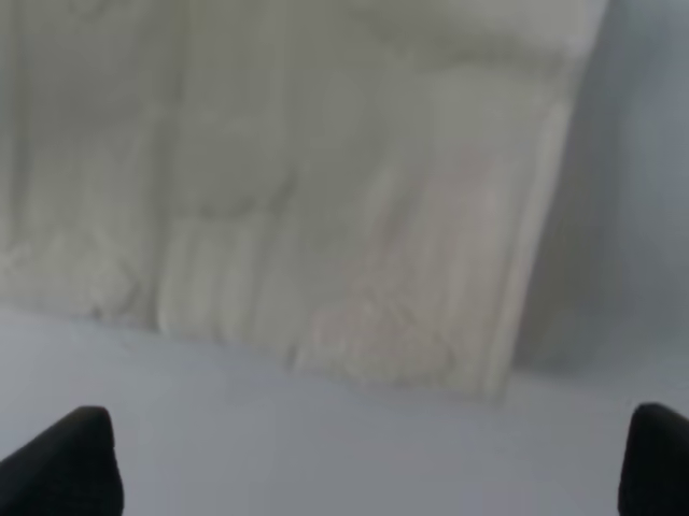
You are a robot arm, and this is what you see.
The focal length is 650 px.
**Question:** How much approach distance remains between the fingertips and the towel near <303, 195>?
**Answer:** Around 3.2 inches forward.

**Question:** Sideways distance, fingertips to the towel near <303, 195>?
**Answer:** Best guess: 0.6 inches to the left.

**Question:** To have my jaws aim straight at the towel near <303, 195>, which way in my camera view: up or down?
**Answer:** Move up in the image.

